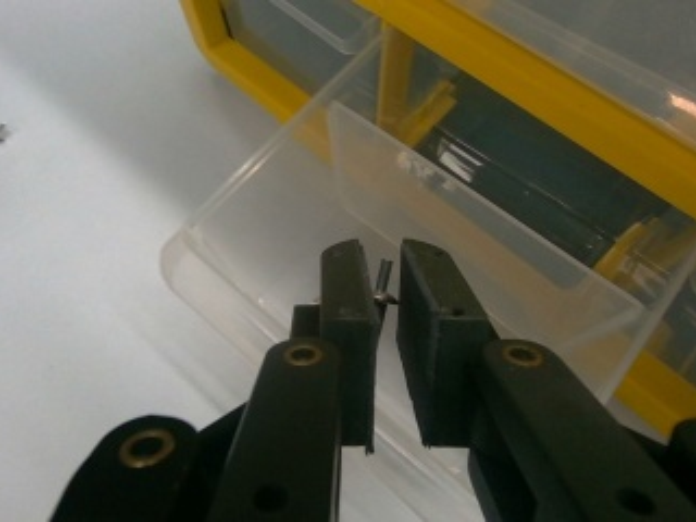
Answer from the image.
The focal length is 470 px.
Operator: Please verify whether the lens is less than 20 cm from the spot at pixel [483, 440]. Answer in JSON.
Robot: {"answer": true}
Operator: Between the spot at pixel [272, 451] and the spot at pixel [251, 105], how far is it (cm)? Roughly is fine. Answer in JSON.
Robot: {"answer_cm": 26}
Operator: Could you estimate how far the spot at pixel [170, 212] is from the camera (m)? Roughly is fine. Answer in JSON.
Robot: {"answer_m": 0.26}
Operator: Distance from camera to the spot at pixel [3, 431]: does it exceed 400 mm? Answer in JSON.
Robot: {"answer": false}
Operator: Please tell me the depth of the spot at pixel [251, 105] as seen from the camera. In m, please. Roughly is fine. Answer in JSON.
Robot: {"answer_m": 0.29}
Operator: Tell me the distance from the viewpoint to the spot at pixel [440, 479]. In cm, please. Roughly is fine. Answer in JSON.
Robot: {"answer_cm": 21}
